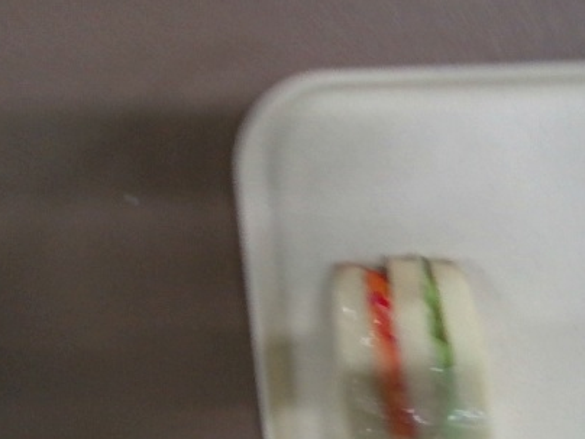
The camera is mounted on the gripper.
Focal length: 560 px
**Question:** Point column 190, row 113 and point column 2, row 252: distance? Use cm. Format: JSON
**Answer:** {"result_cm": 9.5}

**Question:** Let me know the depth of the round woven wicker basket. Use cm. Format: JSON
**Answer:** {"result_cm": null}

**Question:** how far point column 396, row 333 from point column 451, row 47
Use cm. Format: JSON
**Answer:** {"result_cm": 10.3}

